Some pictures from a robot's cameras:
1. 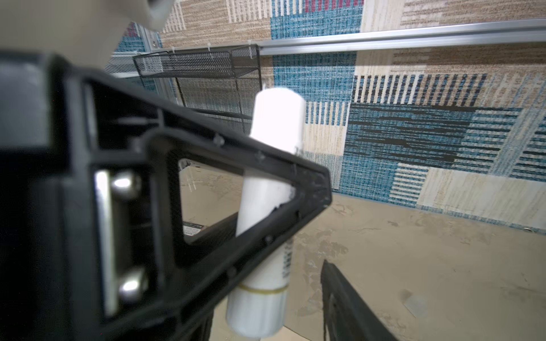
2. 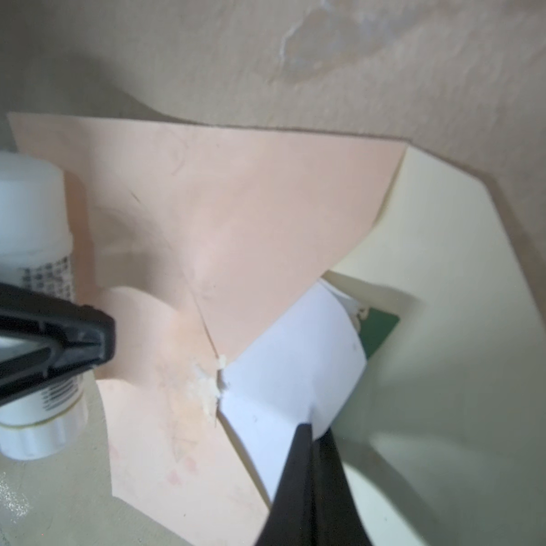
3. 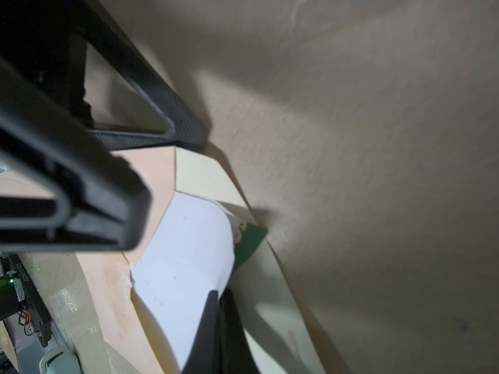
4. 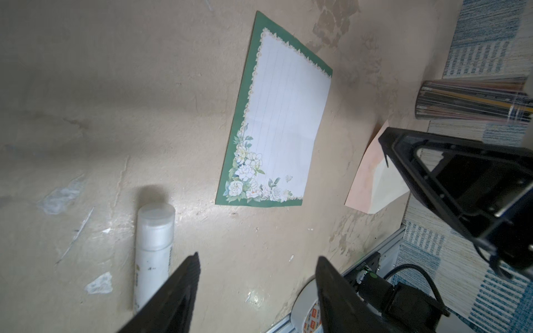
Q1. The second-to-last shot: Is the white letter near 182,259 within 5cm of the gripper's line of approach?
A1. yes

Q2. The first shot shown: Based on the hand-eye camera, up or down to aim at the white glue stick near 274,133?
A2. Camera frame says up.

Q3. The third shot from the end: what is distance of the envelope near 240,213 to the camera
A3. It's about 8.9cm away.

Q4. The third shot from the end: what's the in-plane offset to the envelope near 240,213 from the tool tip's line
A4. Move 2.0cm to the left and 6.1cm up.

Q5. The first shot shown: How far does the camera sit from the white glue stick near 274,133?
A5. 7.6cm.

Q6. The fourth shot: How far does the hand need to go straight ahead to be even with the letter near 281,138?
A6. 13.8cm.

